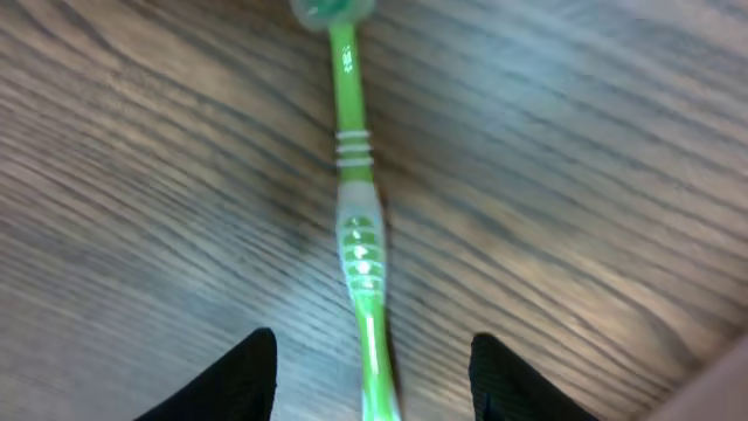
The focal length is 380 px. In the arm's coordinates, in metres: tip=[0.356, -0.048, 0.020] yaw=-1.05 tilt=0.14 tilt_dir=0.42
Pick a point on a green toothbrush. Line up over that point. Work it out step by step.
Green toothbrush: pixel (354, 247)
Going straight down, the gripper lands at: (370, 299)
Gap right in the picture ≈ -0.004 m
Gap up in the picture ≈ 0.019 m
Picture right, in the arm's axes = (cos(yaw), sin(yaw)) = (cos(-1.05), sin(-1.05)) = (0.498, -0.867)
Picture up, in the arm's axes = (-sin(yaw), cos(yaw)) = (0.867, 0.498)
Move = gap right × picture right + gap up × picture up = -0.004 × (0.498, -0.867) + 0.019 × (0.867, 0.498) = (0.014, 0.013) m
New position = tip + move = (0.356, -0.048) + (0.014, 0.013) = (0.370, -0.035) m
Distance to move = √(0.014² + 0.013²) = 0.019 m
Lined up already (within 0.02 m)? 0.019 < 0.02, so yes
